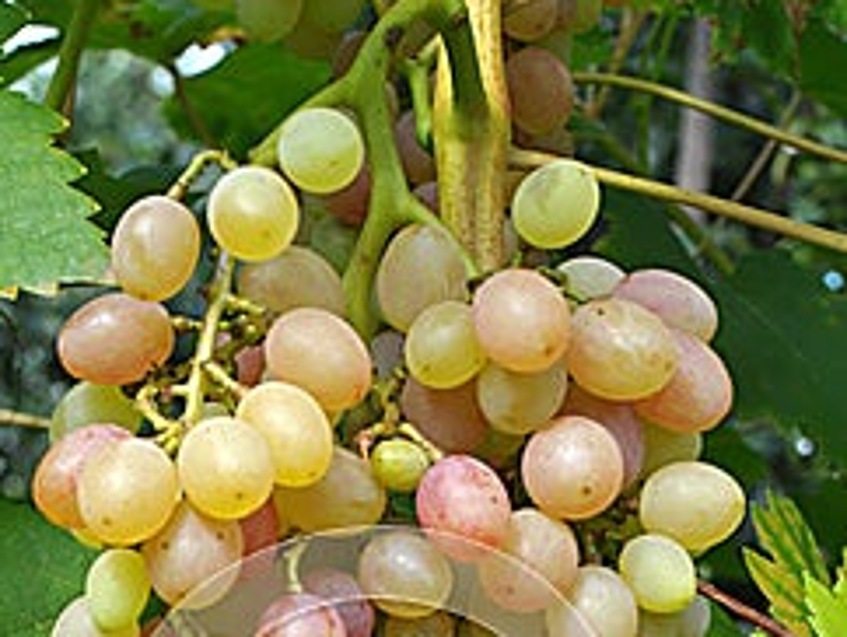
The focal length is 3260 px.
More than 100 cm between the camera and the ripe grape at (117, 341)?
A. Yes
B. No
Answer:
B. No
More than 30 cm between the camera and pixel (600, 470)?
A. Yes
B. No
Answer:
A. Yes
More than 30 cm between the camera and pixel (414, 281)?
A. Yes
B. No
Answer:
A. Yes
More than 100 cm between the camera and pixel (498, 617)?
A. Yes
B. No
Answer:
B. No
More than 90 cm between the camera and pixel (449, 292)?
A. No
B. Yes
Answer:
A. No
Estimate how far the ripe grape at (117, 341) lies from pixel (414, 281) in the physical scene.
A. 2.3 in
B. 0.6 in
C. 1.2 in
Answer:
A. 2.3 in
